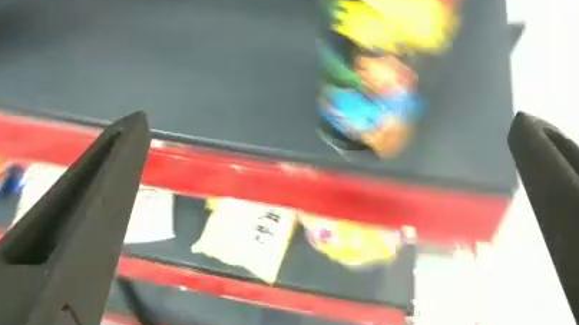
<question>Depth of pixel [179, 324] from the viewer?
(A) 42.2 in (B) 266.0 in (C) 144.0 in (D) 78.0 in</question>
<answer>A</answer>
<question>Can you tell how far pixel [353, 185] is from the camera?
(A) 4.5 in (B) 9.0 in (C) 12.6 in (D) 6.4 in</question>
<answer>C</answer>
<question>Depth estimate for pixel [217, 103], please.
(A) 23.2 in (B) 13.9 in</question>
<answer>B</answer>
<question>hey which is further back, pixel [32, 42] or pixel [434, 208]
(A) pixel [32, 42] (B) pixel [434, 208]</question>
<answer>A</answer>
